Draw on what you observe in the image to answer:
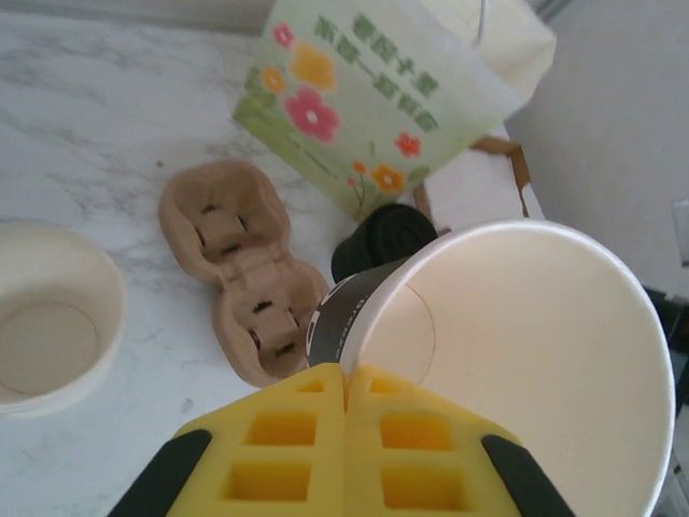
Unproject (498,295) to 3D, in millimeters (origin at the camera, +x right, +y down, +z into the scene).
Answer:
(51, 13, 139)

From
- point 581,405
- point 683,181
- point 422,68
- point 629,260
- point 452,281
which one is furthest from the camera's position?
point 629,260

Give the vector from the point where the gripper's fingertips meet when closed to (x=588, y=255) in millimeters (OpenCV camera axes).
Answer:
(60, -30, 8)

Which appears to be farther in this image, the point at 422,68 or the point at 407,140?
the point at 407,140

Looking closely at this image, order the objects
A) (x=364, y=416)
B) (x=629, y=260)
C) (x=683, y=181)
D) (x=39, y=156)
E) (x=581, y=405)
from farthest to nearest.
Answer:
(x=629, y=260) > (x=683, y=181) > (x=39, y=156) > (x=581, y=405) > (x=364, y=416)

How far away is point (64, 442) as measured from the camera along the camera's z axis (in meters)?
0.34

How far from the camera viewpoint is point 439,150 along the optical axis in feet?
1.31

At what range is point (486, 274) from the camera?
13.4cm

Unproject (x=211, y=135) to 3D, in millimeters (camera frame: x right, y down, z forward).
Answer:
(-152, -141, 486)

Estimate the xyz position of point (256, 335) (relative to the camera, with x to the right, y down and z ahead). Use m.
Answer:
(-0.081, 0.074, 0.397)

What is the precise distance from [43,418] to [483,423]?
38.9cm

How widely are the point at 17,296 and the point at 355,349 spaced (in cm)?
38.3

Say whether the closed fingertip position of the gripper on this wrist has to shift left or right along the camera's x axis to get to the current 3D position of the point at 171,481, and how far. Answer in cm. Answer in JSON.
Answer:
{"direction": "left", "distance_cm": 2.3}

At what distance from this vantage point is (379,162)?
1.466 feet

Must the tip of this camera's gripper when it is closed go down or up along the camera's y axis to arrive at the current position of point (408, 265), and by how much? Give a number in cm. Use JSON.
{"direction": "up", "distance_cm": 2.8}

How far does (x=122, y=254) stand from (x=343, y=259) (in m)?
0.22

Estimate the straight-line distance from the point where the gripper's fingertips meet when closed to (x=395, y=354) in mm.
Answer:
81

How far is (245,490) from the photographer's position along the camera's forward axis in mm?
60

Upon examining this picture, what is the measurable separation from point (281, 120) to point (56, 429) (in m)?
0.36

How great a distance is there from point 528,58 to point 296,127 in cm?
23.8

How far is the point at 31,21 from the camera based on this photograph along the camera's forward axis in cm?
43.2

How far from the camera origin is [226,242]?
0.42 meters

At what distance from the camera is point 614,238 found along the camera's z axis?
71.7cm

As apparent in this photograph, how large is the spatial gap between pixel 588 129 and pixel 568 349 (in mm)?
738

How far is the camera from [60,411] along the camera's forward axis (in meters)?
0.34

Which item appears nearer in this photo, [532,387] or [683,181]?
[532,387]

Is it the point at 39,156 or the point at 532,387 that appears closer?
the point at 532,387
